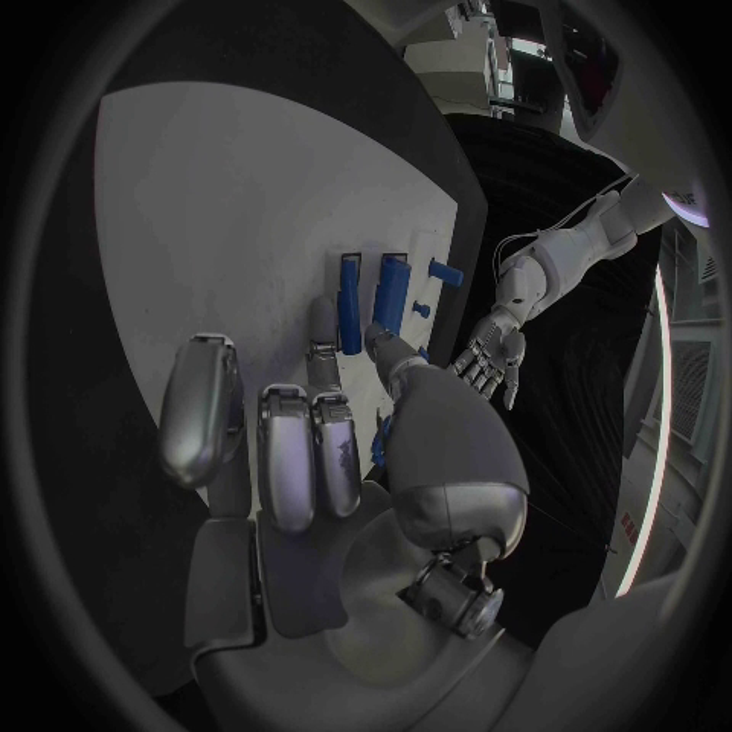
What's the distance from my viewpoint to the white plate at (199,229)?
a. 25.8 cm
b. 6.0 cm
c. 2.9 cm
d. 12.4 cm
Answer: b. 6.0 cm
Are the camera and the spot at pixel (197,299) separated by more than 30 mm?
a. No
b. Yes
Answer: b. Yes
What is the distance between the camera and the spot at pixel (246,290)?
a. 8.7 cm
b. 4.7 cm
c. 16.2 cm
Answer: a. 8.7 cm
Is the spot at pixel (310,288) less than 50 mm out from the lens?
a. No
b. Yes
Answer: a. No
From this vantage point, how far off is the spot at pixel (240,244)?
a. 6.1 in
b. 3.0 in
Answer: b. 3.0 in
